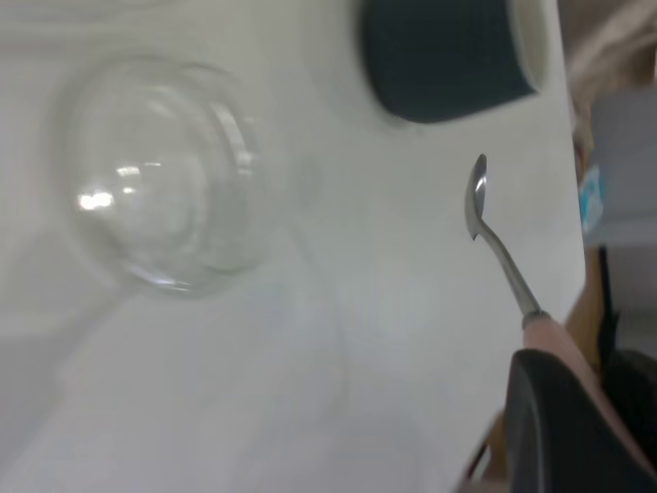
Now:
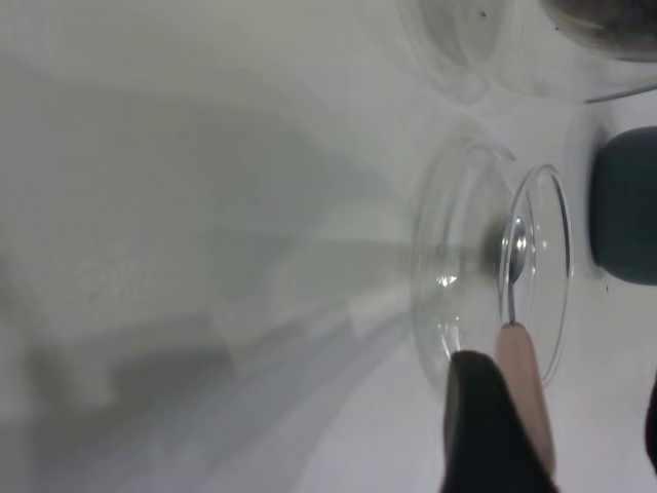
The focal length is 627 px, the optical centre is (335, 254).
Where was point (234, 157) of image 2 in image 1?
out of view
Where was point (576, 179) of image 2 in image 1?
[337, 45]
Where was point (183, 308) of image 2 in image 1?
out of view
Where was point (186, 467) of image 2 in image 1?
out of view
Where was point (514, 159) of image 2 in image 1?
[220, 54]
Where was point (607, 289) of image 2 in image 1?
[422, 136]
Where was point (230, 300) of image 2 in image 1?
out of view
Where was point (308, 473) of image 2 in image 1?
out of view
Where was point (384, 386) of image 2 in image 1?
[72, 310]
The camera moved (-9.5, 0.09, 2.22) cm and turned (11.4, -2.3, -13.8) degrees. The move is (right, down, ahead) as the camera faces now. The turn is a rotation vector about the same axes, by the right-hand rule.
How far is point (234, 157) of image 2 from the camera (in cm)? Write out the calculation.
In image 1: out of view, so can't triangulate
Depth by eye ≈ 12.2 cm
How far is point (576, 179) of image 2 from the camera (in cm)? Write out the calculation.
In image 1: (337, 45)
Lens distortion: small
Corrected for the turn = (337, 45) rotated by (-11.4, 2.3, 13.8) degrees = (395, 184)
Shift in x = 395 - 576 = -181 px
Pixels from centre = 395 - 335 = 60 px
Depth = (focal length * move right - pixels from centre * move ahead) / shift = (627 * (-9.5) - 60 * 2.22) / (-181) = (-5956.5 - 133.2) / (-181) = -6089.7 / (-181) = 33.6 cm
